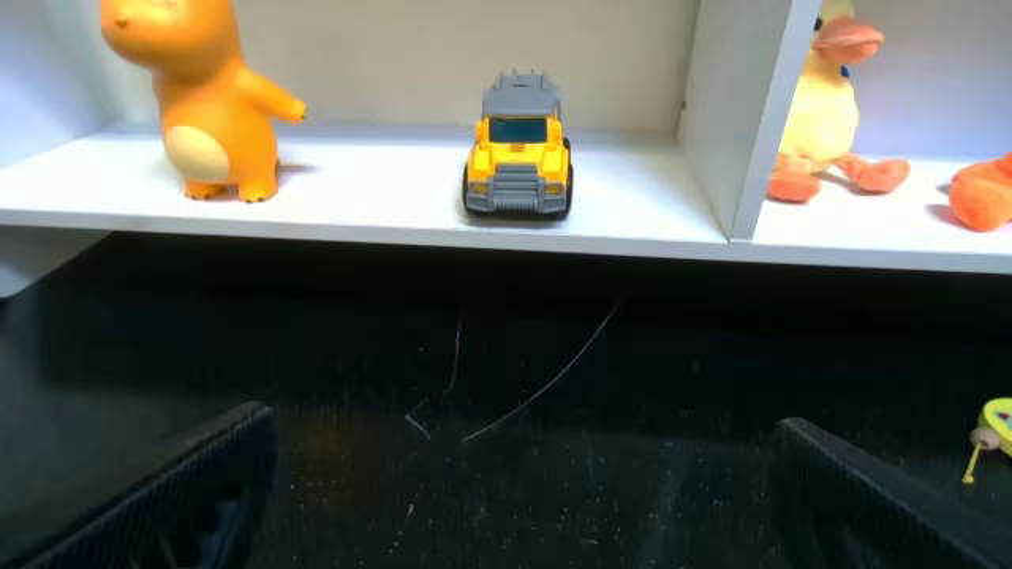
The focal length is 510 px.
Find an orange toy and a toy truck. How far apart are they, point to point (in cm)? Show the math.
Orange toy: at (982, 182), depth ≈ 27.7 cm
Toy truck: at (517, 171), depth ≈ 27.5 cm
Gap across the image ≈ 25.4 cm
Depth gap = 27.7 − 27.5 = 0.2 cm
Total distance = √(gap across the image² + depth gap²) = √(25.4² + 0.2²) = 25.4 cm
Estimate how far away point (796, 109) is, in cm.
31.9
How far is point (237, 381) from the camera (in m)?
0.325
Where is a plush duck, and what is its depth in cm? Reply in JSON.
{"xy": [819, 128], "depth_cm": 31.8}
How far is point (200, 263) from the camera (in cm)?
44.9
